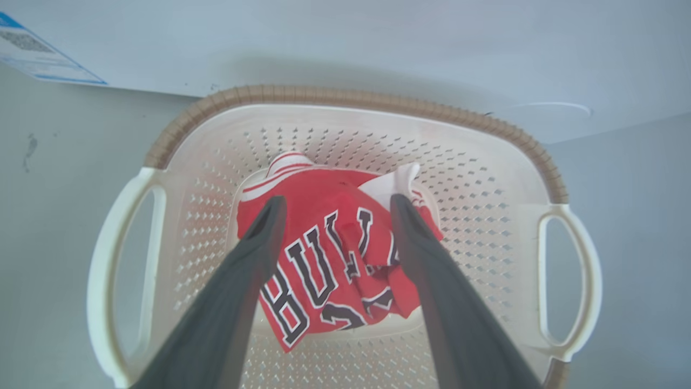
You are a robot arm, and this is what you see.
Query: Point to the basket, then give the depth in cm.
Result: x=345, y=97, 19.4cm
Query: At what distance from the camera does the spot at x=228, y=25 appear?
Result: 17.1cm
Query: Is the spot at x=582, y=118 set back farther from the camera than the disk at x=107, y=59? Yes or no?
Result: Not in this picture
